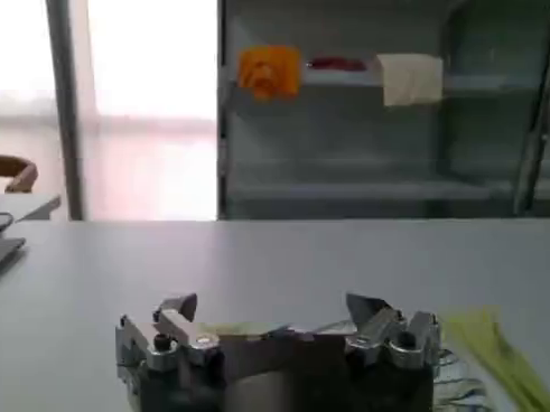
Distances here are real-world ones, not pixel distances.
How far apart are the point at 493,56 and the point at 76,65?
5.370 ft

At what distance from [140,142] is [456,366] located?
5.320 ft

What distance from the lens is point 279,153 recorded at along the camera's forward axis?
5.052ft

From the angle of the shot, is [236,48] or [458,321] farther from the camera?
[236,48]

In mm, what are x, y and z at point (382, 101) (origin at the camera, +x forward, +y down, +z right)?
(1548, -428, 437)

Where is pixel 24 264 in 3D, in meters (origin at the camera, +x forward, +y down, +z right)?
(0.433, 0.073, -0.310)

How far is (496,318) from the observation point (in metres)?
0.372

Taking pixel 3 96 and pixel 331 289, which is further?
pixel 3 96

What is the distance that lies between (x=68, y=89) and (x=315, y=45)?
1077 millimetres

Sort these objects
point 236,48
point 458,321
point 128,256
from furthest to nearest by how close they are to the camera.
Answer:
point 236,48, point 128,256, point 458,321

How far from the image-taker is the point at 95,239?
1.726 ft

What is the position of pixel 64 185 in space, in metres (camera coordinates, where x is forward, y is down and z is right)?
(1.672, -0.098, -0.992)

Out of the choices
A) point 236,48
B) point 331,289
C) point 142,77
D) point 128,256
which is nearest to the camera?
point 331,289

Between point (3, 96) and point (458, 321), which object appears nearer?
point (458, 321)

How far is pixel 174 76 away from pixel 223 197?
81.4 cm

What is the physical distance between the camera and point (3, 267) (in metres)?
0.421

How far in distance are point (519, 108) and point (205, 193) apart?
124.8cm

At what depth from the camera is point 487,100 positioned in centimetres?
134.9

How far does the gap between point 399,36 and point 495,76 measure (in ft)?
1.439

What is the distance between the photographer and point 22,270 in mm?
419

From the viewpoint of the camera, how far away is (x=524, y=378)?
28.8 cm

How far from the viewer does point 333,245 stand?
546mm

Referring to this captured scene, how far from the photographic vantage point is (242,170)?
1.408m
